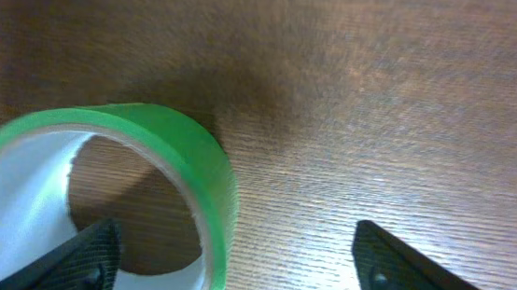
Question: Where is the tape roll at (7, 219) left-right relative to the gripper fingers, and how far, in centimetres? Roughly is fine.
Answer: Just about 8 cm left.

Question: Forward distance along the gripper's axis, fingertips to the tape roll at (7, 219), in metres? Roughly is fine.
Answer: Something like 0.01 m.

